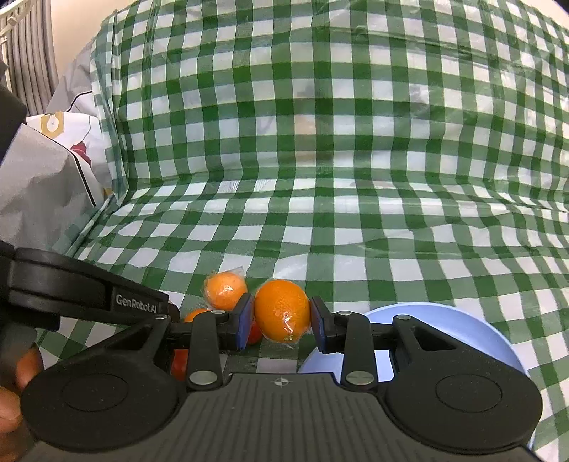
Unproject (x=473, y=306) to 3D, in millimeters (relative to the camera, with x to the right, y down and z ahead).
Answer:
(190, 68, 208)

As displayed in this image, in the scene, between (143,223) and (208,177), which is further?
(208,177)

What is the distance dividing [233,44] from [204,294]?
368 mm

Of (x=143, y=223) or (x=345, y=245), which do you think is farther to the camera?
(x=143, y=223)

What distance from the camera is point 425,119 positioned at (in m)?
0.35

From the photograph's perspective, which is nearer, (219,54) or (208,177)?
(219,54)

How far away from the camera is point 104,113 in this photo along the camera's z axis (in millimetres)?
360

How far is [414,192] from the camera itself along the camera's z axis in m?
0.35

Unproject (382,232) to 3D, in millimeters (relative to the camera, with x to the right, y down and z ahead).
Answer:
(122, -6, 309)

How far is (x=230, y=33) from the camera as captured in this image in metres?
0.33

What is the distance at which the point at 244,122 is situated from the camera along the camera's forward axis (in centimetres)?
39.6

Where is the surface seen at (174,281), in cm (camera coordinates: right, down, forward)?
(-11.8, 4.7, 27.2)

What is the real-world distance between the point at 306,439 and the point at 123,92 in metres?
0.54

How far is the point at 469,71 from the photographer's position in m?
0.29

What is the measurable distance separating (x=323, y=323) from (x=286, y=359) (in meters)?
0.12

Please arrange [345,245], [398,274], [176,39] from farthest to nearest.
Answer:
1. [176,39]
2. [345,245]
3. [398,274]

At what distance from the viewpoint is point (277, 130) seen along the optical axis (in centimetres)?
39.6

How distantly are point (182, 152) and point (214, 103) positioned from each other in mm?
103

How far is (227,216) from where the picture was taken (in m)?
0.36

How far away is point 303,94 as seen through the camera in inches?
14.25

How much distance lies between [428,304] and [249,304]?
15.6cm

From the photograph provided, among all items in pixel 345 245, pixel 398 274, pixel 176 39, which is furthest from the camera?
pixel 176 39

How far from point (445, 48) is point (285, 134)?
12.40 inches
